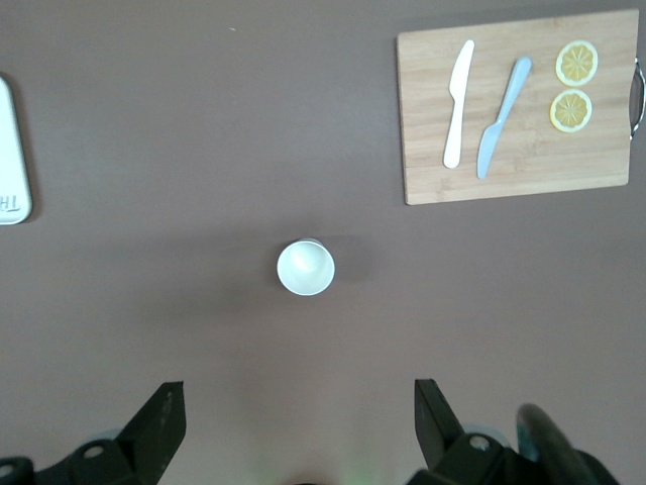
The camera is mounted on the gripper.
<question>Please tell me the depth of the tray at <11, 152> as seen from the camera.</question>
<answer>0.573 m</answer>
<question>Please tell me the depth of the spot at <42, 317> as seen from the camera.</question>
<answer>0.626 m</answer>
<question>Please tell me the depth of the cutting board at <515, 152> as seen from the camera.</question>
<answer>0.566 m</answer>
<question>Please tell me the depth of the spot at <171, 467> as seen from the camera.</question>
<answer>0.676 m</answer>
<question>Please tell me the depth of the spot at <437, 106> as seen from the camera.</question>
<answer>0.553 m</answer>
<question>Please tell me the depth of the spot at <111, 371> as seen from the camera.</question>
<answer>0.644 m</answer>
